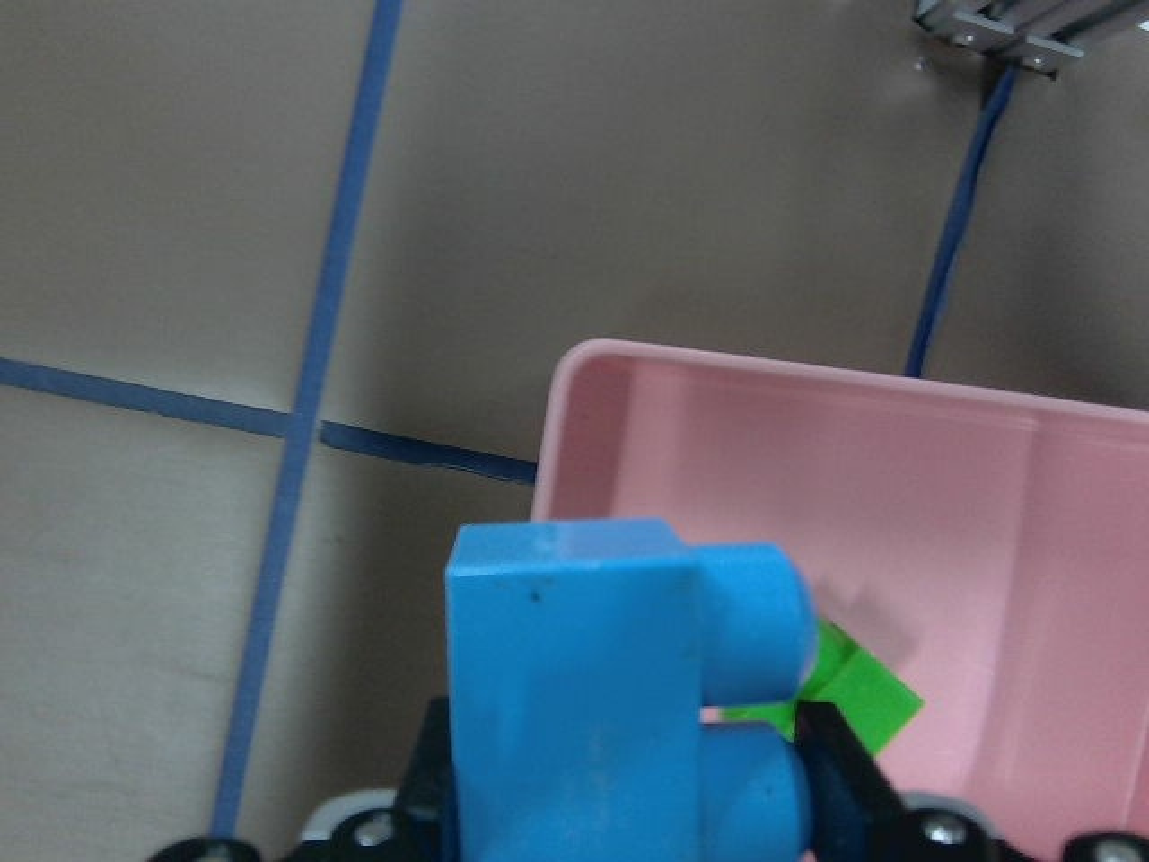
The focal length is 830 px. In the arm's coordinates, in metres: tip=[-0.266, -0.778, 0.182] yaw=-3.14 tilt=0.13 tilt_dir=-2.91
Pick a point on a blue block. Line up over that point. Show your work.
Blue block: pixel (584, 647)
Going straight down, the gripper lands at: (643, 733)
Error right in the picture ≈ -0.015 m
Error up in the picture ≈ 0.030 m
Picture right, in the arm's axes = (cos(yaw), sin(yaw)) = (cos(-3.14), sin(-3.14)) = (-1.000, -0.002)
Picture up, in the arm's axes = (-sin(yaw), cos(yaw)) = (0.002, -1.000)
Move = error right * picture right + error up * picture up = -0.015 * (-1.000, -0.002) + 0.030 * (0.002, -1.000) = (0.015, -0.030) m
Goal = tip + move = (-0.266, -0.778) + (0.015, -0.030) = (-0.251, -0.808) m
Distance to move = sqrt(0.015^2 + (-0.030)^2) = 0.034 m
Lined up before moving (within 0.02 m)? 0.034 >= 0.02, so no
